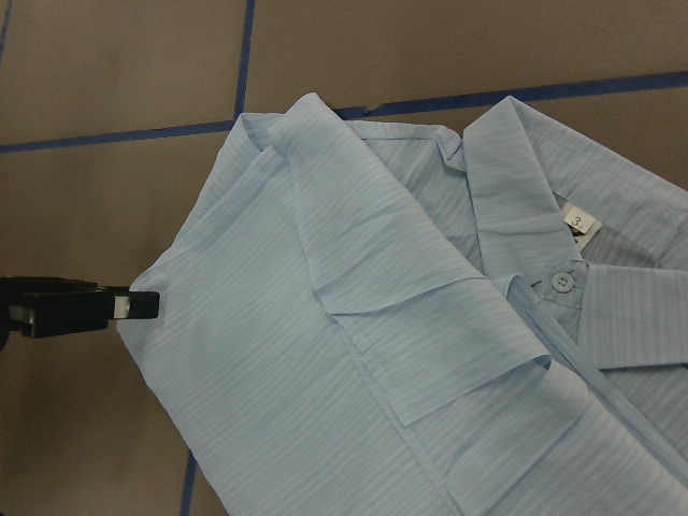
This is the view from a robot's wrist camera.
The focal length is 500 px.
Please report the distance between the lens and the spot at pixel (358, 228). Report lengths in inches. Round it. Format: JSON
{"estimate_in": 14}
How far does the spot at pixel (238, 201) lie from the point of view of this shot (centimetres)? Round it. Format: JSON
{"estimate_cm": 42}
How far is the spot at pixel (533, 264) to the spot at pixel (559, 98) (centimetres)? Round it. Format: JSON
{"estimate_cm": 11}
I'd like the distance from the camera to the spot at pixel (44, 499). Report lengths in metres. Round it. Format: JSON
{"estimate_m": 0.46}
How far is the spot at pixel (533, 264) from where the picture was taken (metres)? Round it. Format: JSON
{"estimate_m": 0.32}
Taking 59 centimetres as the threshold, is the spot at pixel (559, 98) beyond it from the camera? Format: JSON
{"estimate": false}
